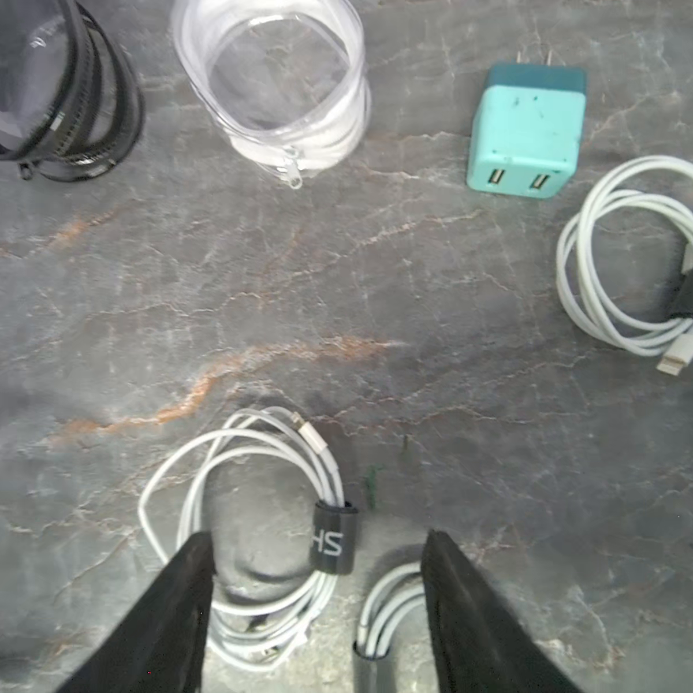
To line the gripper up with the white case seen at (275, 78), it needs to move 2.4 cm left.
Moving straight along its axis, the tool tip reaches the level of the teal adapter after 11.9 cm.
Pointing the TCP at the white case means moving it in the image up.
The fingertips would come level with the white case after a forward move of 19.0 cm.
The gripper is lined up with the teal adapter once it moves 8.7 cm right and 8.5 cm up.
